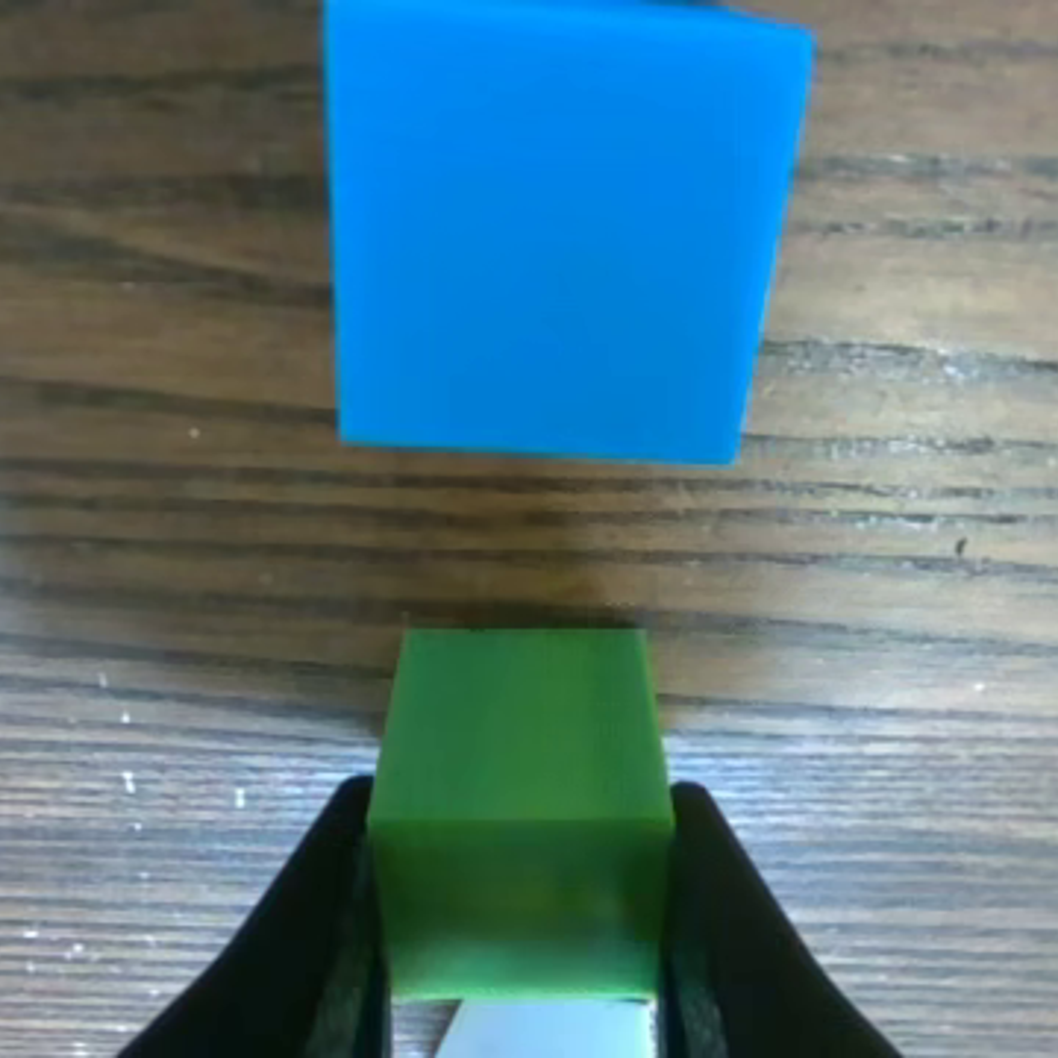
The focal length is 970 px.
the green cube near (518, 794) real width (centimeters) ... 2.5
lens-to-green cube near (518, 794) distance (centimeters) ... 8.3
